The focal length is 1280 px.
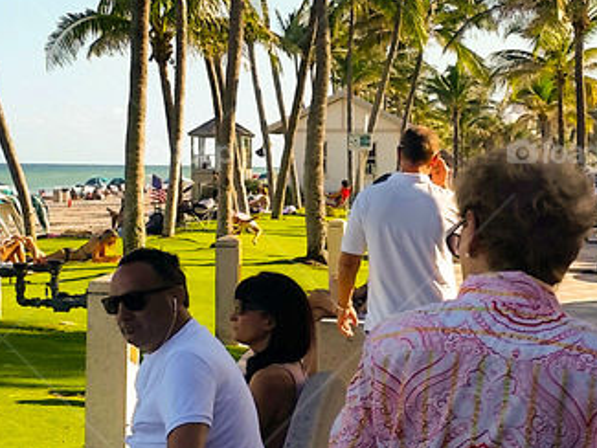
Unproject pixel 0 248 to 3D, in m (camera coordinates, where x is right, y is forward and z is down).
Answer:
(-4.65, 19.73, 0.40)

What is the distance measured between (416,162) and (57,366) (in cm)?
673

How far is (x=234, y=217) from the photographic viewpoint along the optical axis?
30.0m

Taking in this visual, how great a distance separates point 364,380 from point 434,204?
4.09 meters

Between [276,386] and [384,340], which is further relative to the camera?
[276,386]

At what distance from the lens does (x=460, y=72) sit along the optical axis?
7867 centimetres

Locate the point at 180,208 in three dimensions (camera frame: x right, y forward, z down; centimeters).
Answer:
(-427, 4631, -57)

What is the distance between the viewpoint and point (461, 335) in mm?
2296

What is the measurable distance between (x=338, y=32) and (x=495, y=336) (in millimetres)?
62839

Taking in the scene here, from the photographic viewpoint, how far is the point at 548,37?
57.4 metres

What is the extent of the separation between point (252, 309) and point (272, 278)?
6.5 inches

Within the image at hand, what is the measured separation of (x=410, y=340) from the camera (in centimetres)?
232

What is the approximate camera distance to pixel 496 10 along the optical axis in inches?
1713

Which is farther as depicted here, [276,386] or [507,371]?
[276,386]

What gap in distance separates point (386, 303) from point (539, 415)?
164 inches

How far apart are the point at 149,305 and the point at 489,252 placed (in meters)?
1.69

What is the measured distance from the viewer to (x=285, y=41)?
60.4 meters

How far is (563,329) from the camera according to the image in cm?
232

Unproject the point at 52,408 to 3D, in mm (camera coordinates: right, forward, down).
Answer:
(-1973, 10195, 1481)

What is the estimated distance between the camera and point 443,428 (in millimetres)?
2276
